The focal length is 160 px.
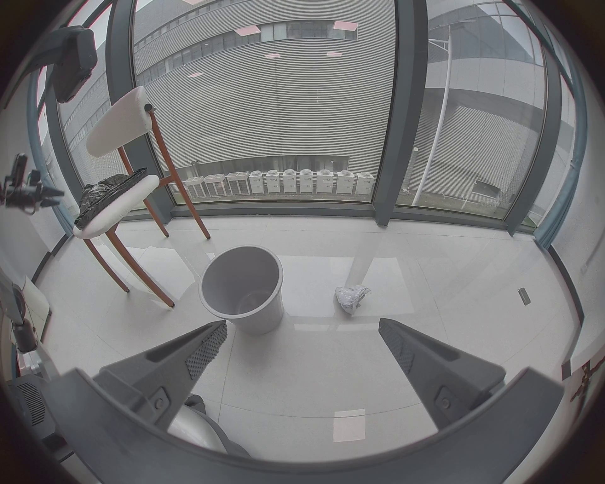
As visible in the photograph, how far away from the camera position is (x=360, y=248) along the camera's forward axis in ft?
2.561

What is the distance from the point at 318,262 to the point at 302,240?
0.531 feet

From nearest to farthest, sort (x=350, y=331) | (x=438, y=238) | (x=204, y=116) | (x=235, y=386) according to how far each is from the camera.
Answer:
(x=235, y=386), (x=350, y=331), (x=204, y=116), (x=438, y=238)

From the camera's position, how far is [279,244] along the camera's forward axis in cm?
81.3

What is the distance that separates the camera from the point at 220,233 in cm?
88.2

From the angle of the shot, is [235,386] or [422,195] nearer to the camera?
[235,386]

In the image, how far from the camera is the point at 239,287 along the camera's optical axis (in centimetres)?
56.8

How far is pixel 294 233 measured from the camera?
0.866m

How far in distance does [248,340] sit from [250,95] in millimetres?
1053

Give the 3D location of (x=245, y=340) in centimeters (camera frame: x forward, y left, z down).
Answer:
(49.1, 19.2, 33.4)

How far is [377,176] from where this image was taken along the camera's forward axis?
85.3 centimetres

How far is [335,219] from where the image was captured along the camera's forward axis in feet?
3.091

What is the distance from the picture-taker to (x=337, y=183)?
91.6cm

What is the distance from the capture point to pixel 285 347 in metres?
0.478

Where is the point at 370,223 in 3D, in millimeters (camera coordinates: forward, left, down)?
(916, -405, -112)

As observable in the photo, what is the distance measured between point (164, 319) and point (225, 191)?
808mm

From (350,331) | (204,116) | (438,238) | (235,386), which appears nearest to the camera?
(235,386)

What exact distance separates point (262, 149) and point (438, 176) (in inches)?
41.96

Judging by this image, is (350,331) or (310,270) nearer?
(350,331)

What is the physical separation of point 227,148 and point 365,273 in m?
0.963

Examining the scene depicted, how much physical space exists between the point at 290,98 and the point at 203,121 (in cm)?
48.5

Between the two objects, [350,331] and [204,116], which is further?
[204,116]

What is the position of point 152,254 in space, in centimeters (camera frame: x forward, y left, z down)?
(77.3, 89.6, 7.4)
